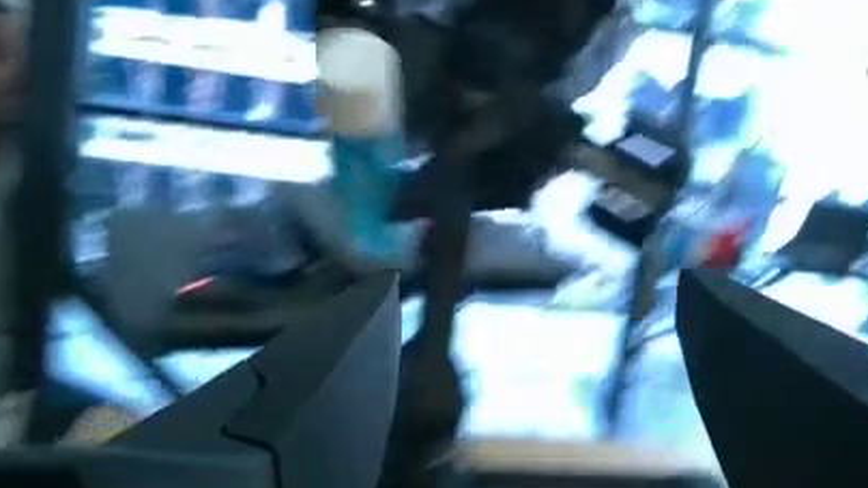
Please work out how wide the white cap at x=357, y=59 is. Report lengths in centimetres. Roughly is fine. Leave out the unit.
2
